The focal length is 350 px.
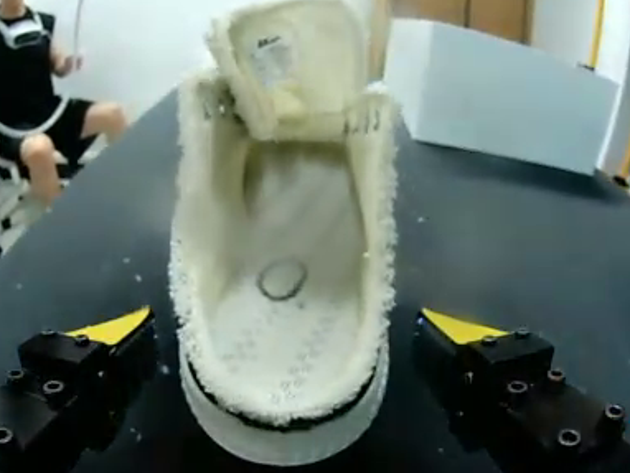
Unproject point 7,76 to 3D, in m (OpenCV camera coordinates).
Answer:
(-1.123, -0.548, 0.799)

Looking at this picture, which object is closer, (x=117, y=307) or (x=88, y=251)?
(x=117, y=307)

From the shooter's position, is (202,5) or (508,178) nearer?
(508,178)

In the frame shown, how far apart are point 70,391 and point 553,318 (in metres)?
0.225

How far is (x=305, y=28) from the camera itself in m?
0.163

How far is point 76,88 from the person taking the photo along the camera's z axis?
144.8 centimetres

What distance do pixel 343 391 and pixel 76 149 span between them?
151.5cm

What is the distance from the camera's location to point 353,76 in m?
0.171

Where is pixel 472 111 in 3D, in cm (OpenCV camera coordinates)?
(18.6, -14.0, 35.9)

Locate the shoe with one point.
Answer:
(286, 282)

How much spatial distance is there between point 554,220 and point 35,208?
6.412 ft

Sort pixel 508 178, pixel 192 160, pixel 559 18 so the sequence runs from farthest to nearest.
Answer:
1. pixel 559 18
2. pixel 508 178
3. pixel 192 160

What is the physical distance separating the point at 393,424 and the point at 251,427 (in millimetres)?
63

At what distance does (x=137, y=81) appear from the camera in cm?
147.4

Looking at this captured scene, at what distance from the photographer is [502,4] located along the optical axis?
1175 mm

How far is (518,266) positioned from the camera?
210mm

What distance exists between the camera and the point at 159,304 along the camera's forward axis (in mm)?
159

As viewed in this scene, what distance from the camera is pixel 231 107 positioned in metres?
0.159
